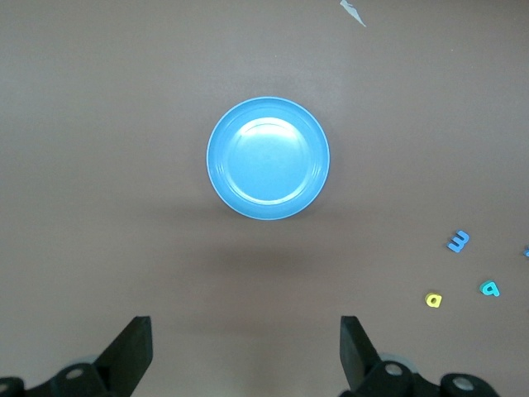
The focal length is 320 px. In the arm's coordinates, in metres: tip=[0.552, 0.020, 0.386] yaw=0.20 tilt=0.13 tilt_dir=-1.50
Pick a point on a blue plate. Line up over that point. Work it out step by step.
Blue plate: pixel (267, 156)
Going straight down, the gripper lands at: (264, 190)
Gap right in the image ~ 0.005 m
Gap up in the image ~ 0.057 m
Image right, in the arm's axes = (cos(yaw), sin(yaw)) = (cos(0.20), sin(0.20)) = (0.980, 0.199)
Image up, in the arm's axes = (-sin(yaw), cos(yaw)) = (-0.199, 0.980)
Move = gap right * image right + gap up * image up = 0.005 * (0.980, 0.199) + 0.057 * (-0.199, 0.980) = (-0.006, 0.057) m
Target = tip + move = (0.552, 0.020) + (-0.006, 0.057) = (0.546, 0.077) m
Length of the move = sqrt((-0.006)**2 + 0.057**2) = 0.057 m
Already lined up (within 0.02 m)? 0.057 >= 0.02, so no
